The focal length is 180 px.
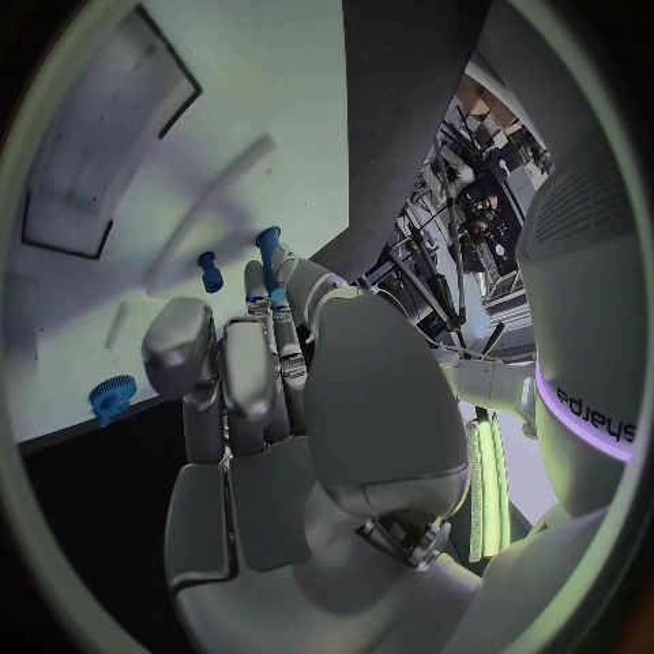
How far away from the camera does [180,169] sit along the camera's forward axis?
0.057m

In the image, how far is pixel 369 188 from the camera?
185mm

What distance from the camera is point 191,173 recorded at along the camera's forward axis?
0.205ft

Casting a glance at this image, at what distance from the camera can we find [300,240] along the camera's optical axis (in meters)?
0.185

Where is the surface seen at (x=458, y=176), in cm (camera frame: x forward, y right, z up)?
(157.0, 165.2, 145.3)

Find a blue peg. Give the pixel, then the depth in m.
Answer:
[269,248], 0.125 m

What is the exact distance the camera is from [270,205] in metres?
0.113

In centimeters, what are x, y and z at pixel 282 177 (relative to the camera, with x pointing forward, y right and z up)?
(10.1, -2.5, 7.6)

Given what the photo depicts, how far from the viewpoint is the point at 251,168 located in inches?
3.16

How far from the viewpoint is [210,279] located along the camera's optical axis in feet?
0.336

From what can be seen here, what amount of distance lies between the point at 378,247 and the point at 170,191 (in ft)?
1.468

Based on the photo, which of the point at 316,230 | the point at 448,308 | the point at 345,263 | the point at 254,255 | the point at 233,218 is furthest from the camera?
the point at 448,308

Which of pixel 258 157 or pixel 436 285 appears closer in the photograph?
pixel 258 157

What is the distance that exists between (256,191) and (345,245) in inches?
8.60

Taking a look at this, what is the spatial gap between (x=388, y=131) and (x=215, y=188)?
143 mm

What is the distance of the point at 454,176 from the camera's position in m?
1.594

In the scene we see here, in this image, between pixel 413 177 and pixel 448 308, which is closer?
pixel 413 177
